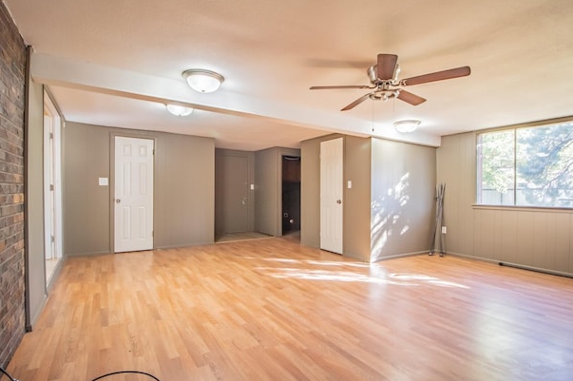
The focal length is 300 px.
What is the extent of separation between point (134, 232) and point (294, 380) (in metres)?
4.62

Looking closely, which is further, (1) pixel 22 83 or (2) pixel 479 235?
(2) pixel 479 235

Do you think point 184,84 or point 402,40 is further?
point 184,84

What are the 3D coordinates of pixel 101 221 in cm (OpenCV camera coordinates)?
(-318, 54, 515)

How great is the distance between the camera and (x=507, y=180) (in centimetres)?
463

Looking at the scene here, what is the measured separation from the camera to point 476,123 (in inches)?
175

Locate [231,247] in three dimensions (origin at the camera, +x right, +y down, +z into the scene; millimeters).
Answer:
(-1072, 1114, 5812)

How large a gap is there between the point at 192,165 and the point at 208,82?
11.6 feet

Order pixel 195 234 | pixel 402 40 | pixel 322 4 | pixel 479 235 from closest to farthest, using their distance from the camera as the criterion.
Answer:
pixel 322 4
pixel 402 40
pixel 479 235
pixel 195 234

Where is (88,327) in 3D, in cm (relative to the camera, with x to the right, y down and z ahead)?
(-162, 112, 246)

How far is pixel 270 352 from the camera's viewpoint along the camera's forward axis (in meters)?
2.07

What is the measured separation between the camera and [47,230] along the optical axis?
427 cm

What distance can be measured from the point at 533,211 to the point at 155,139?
20.9ft

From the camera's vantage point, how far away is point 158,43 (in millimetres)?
2176

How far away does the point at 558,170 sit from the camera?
409 cm

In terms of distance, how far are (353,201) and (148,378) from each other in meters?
3.87

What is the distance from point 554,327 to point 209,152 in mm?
5645

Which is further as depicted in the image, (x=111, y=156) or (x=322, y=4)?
(x=111, y=156)

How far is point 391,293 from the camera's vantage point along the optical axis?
3299 millimetres

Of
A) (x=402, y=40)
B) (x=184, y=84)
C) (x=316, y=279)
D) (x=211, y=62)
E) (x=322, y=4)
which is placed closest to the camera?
(x=322, y=4)

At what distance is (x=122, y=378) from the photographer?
1.79 metres

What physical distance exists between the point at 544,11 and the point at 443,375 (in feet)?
7.40

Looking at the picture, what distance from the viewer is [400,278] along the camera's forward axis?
3.85 meters
